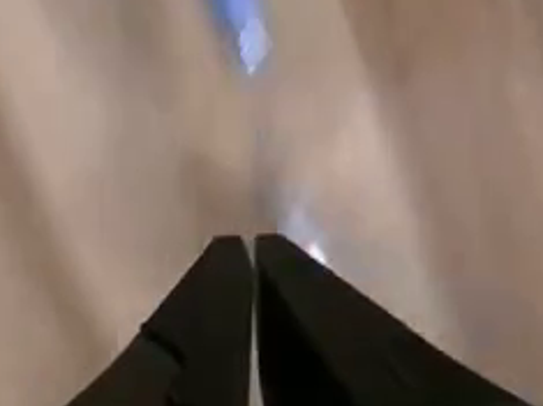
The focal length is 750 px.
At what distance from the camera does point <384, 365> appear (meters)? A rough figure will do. 0.07 m.
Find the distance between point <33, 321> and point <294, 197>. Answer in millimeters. 83 mm.
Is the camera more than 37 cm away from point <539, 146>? No.
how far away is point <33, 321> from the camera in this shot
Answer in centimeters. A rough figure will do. 21 cm.
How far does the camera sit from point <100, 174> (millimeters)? 187 mm.
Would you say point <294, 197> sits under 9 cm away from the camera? No.
